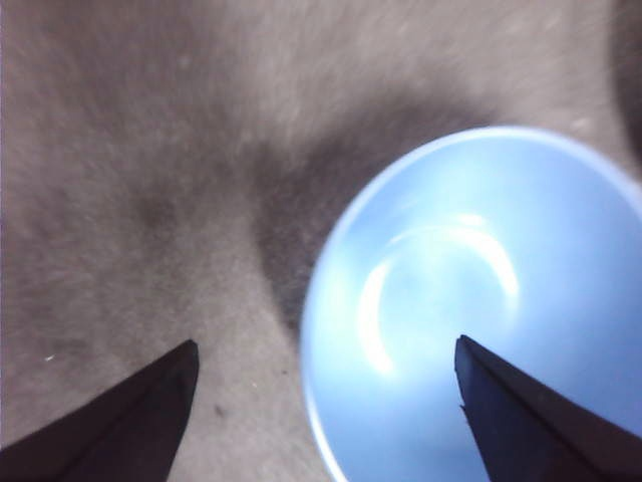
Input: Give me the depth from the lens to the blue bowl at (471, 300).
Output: 7.5 in
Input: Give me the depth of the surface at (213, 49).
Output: 7.1 in
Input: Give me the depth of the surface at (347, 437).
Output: 6.0 in
